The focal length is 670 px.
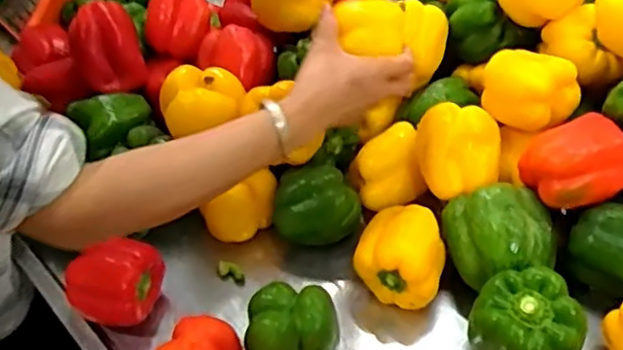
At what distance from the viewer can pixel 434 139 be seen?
72.9 centimetres

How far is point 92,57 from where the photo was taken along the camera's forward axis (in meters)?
0.86

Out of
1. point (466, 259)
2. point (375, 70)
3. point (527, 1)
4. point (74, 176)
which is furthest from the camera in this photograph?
point (527, 1)

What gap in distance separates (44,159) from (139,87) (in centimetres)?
39.3

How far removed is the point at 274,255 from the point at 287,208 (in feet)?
0.30

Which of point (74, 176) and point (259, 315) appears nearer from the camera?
point (74, 176)

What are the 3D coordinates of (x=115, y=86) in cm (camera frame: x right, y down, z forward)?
(-25.6, -11.6, 87.1)

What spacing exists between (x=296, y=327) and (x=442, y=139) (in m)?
0.26

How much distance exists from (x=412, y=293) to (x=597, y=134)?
24.0 cm

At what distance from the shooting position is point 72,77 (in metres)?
0.92

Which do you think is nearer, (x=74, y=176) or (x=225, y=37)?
(x=74, y=176)

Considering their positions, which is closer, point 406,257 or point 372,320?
point 406,257

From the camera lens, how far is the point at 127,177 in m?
0.54

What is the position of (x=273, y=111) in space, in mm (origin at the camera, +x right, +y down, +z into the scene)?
(-34, -57, 598)

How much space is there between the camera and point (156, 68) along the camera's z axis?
0.87 meters

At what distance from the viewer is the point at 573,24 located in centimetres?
75.4

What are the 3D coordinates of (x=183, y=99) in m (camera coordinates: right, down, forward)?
(-0.136, -0.080, 0.710)

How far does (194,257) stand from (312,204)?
7.46 inches

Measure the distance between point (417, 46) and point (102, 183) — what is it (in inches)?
16.46

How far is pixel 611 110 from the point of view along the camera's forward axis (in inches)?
26.11

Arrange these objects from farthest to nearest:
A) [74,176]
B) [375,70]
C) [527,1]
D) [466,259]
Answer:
[527,1] → [466,259] → [375,70] → [74,176]

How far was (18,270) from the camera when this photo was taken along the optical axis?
0.78 metres

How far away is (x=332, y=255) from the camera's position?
31.19 inches
